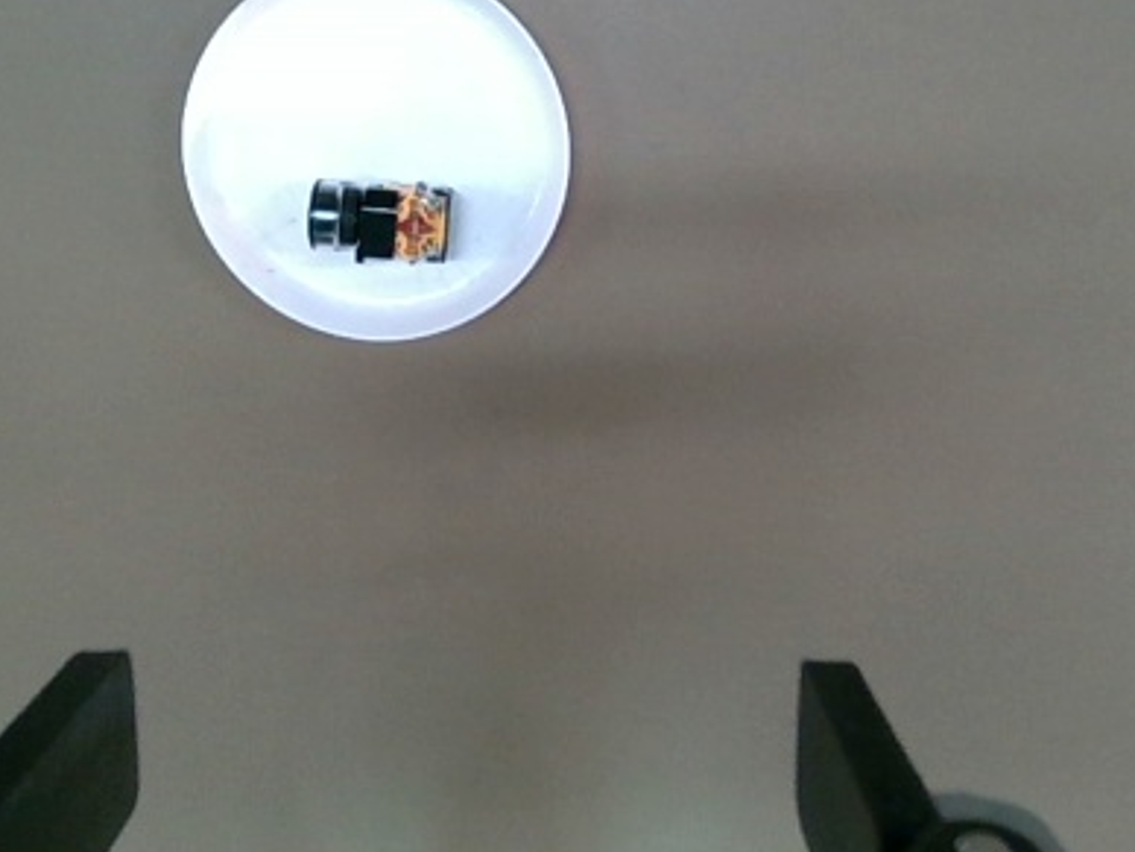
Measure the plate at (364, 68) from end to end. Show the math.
Real size ≈ 18.5 cm
Opposite edges: (237, 8), (514, 285)
Size in the image = sqrt((514 - 237)^2 + (285 - 8)^2) = 392 px
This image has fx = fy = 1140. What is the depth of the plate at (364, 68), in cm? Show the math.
Distance = focal length * real size / size in the image = 1140 * 18.5 / 392 = 53.8 cm
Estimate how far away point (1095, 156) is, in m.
0.55
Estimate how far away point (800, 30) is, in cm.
54.1
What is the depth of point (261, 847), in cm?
65.4
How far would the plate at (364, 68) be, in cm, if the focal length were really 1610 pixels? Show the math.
Distance = focal length * real size / size in the image = 1610 * 18.5 / 392 = 76.0 cm
